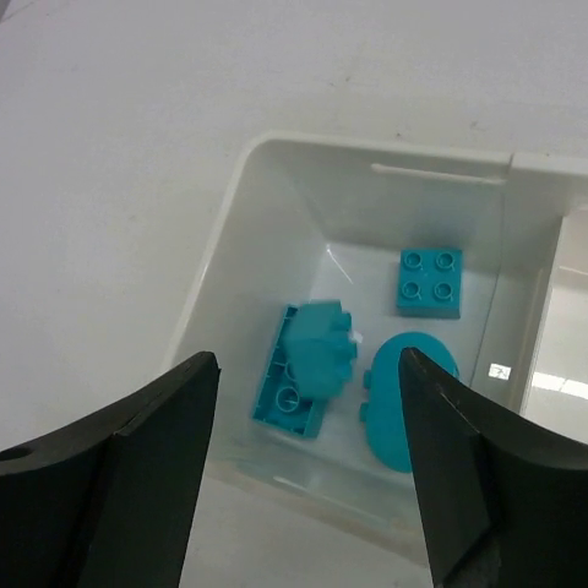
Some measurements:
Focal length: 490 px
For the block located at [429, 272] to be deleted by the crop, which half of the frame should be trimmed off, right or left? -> right
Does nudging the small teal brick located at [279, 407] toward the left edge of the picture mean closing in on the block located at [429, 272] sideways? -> no
